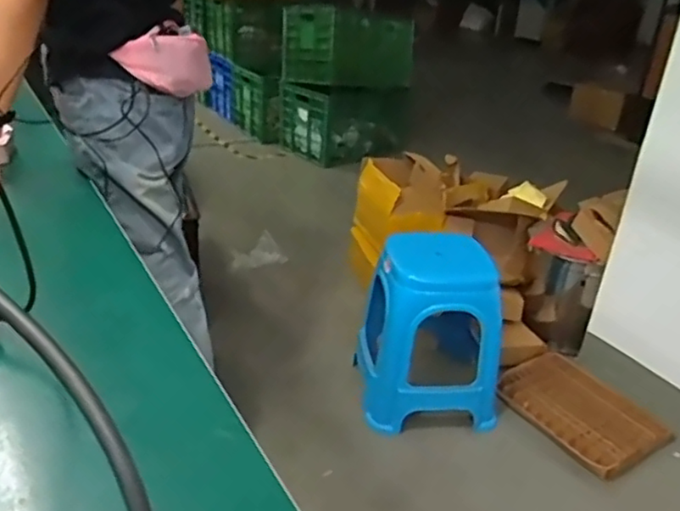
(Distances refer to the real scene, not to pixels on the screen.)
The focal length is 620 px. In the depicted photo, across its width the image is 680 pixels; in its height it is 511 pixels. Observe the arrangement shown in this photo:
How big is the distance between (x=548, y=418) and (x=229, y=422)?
132.9 cm

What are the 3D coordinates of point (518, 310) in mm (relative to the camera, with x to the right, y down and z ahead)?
(588, 180, 2051)

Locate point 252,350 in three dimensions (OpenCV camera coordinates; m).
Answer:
(-0.284, 0.308, 2.013)

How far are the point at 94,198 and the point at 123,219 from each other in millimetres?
122

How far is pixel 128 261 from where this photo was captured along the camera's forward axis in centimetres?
91.5

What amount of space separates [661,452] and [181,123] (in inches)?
57.07

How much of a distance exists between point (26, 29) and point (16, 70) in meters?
0.069

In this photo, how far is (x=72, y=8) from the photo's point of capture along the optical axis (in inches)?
41.50

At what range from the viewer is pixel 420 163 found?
2.265 m

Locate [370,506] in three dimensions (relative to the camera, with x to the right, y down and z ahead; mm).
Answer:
(70, 568, 1412)

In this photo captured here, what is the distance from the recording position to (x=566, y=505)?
1.495 meters

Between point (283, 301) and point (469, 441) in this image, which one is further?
point (283, 301)

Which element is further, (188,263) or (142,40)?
(188,263)

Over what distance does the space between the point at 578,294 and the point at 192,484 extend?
5.717 ft

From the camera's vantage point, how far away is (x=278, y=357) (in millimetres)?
2046

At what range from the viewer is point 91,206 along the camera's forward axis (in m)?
1.051

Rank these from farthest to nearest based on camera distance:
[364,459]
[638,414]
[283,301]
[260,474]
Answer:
[283,301], [638,414], [364,459], [260,474]

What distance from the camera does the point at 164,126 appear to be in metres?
1.199

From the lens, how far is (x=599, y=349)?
1861 mm

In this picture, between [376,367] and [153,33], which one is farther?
[376,367]

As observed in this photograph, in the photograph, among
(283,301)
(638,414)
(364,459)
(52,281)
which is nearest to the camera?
(52,281)

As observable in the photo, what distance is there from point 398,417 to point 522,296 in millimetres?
691

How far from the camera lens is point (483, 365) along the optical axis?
5.414 feet
